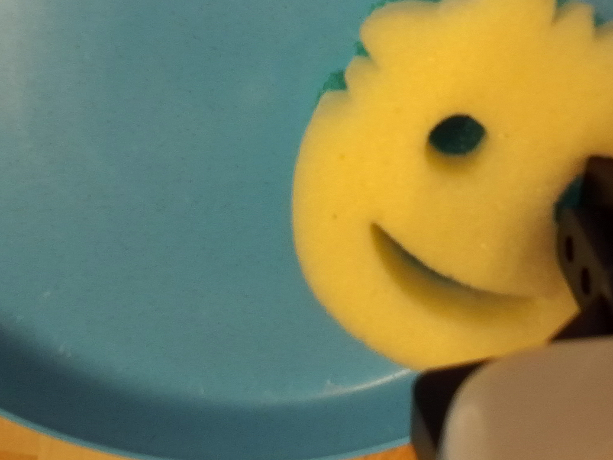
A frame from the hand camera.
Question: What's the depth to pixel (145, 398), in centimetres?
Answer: approx. 22.1 centimetres

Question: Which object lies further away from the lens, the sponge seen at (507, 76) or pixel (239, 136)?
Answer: pixel (239, 136)

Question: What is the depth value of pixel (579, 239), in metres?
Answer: approx. 0.131 metres

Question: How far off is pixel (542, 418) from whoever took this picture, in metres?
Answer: approx. 0.068 metres

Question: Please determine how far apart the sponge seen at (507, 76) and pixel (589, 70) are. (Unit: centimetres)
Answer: approx. 1.8 centimetres

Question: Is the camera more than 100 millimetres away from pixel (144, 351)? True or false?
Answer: true

